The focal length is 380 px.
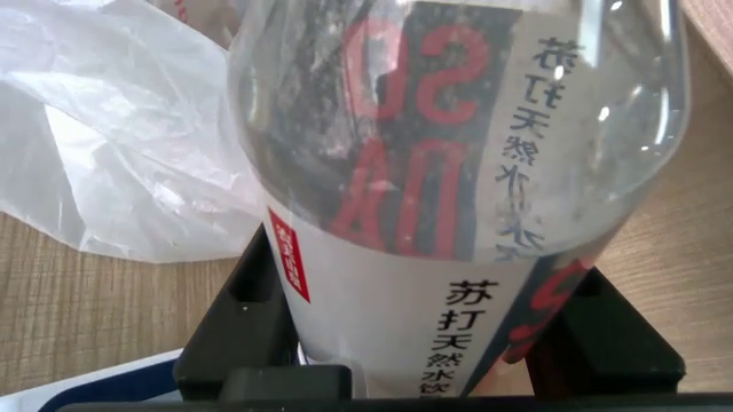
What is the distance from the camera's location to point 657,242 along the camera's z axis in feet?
0.841

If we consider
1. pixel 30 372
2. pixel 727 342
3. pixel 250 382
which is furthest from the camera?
pixel 727 342

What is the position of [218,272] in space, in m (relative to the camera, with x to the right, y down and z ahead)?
(-0.089, 0.041, 0.226)

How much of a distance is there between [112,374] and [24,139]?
0.107 m

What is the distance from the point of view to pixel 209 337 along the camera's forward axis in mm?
73

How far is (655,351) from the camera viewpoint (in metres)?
0.066

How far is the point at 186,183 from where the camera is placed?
0.549 ft

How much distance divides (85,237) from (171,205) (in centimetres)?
5.2

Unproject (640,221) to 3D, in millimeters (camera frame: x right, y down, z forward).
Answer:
(198, 12, 266)

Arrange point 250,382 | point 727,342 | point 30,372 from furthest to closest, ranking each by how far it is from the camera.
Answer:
1. point 727,342
2. point 30,372
3. point 250,382

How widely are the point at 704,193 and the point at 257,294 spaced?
0.276m

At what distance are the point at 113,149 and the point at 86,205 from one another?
0.041 meters

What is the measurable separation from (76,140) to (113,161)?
0.017m

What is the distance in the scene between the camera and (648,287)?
0.850 feet

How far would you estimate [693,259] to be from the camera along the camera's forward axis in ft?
0.792

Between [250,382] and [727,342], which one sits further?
[727,342]

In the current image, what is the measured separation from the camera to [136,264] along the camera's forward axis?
8.05 inches

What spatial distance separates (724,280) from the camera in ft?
0.754

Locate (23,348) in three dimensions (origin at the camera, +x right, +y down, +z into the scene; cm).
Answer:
(-15.4, 6.5, 16.7)

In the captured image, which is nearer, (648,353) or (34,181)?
(648,353)

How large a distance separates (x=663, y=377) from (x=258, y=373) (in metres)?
0.069

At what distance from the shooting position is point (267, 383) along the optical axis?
0.061 meters

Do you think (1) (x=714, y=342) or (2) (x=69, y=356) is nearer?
(2) (x=69, y=356)
